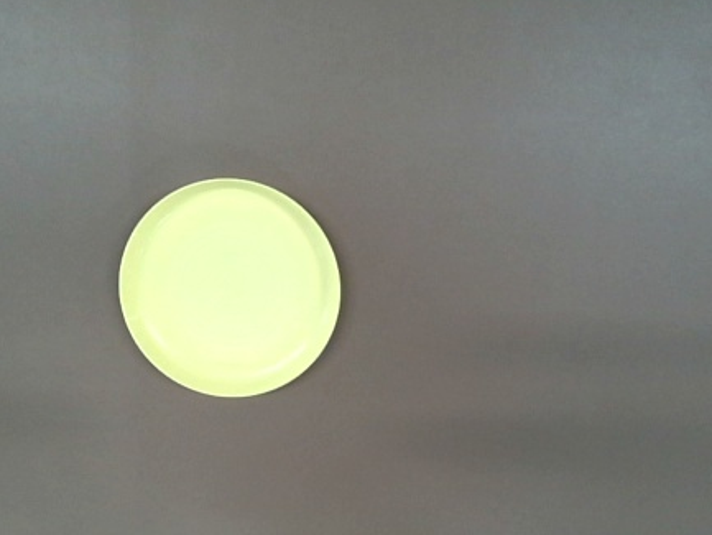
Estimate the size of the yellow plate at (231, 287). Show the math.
Actual size ≈ 18.7 cm
Edges: (119, 288), (341, 288)
Size in pixels = 341 − 119 = 222 px
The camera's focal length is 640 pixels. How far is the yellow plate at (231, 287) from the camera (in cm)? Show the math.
Depth = focal length × actual size / size in pixels = 640 × 18.7 / 222 = 53.9 cm
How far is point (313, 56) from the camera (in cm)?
49.9
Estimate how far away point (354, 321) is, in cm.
55.4
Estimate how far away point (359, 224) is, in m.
0.53
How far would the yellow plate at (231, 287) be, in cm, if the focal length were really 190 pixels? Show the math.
Depth = focal length × actual size / size in pixels = 190 × 18.7 / 222 = 16.0 cm
